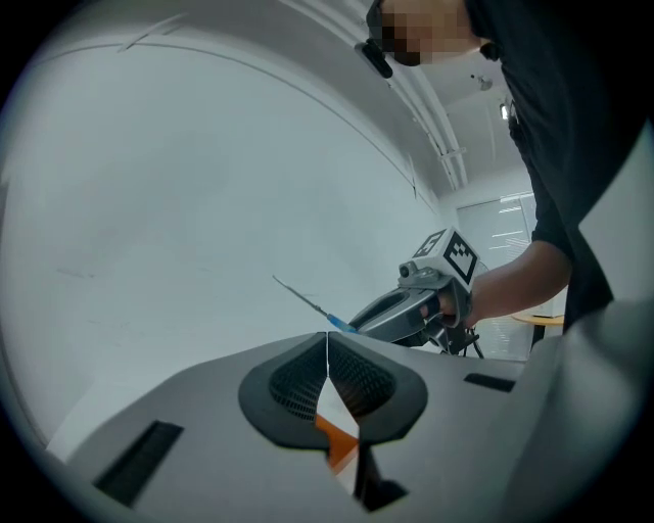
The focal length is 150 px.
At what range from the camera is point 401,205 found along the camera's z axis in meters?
1.112

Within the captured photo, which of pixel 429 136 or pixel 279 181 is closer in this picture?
pixel 279 181

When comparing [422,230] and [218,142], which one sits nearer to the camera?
[218,142]

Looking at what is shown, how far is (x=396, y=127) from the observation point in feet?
4.539

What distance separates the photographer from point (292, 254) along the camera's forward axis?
0.519 metres

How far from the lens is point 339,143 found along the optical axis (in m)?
0.723

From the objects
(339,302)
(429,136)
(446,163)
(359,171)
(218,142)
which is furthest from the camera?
(446,163)

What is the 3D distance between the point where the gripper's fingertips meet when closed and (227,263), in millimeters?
406

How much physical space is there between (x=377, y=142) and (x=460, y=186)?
198.2 centimetres

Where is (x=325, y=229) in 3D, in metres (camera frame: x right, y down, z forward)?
(-0.007, -0.127, 0.617)

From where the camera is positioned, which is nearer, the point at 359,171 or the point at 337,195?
the point at 337,195

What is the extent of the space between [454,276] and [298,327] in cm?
48.4

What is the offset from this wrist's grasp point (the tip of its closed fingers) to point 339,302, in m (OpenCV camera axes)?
(0.045, 0.125, 0.522)

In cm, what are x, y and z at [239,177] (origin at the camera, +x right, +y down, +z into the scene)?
(-27.8, -26.5, 41.8)

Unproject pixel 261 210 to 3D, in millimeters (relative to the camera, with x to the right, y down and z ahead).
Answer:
(-212, -159, 461)

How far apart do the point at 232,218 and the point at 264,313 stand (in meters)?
0.302

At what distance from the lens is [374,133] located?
1008 millimetres

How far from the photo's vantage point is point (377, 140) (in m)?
1.016

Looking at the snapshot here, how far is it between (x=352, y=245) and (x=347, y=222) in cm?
11.2

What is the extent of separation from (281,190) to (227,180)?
18.4 centimetres

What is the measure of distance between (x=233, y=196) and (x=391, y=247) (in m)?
0.889

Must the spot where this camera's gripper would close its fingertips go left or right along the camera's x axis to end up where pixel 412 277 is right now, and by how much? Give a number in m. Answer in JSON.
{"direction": "right", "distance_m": 0.113}

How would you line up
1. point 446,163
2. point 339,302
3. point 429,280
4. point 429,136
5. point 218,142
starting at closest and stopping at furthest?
point 429,280, point 218,142, point 339,302, point 429,136, point 446,163

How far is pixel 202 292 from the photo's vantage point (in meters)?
0.344

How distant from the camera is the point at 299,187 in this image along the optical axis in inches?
21.83

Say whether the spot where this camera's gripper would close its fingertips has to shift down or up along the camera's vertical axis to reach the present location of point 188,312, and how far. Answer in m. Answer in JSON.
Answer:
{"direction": "down", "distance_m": 0.083}

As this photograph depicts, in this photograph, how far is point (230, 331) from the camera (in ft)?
1.236
